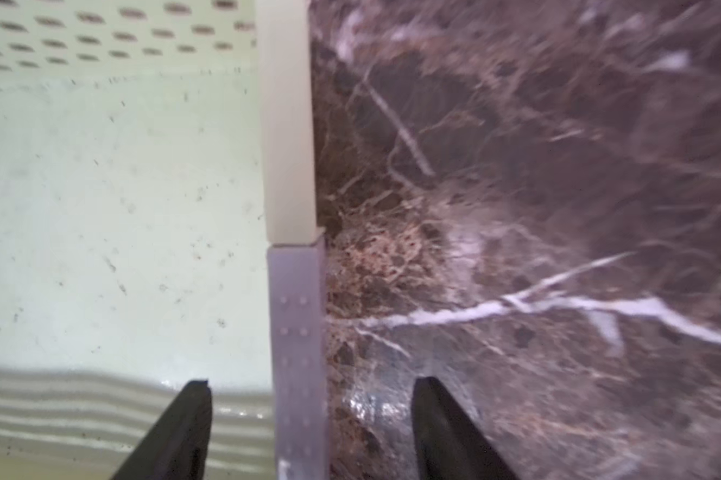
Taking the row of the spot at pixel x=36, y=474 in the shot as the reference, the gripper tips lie above it.
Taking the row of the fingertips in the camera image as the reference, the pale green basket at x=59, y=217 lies above it.
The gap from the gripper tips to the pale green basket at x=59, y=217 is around 0.160m.
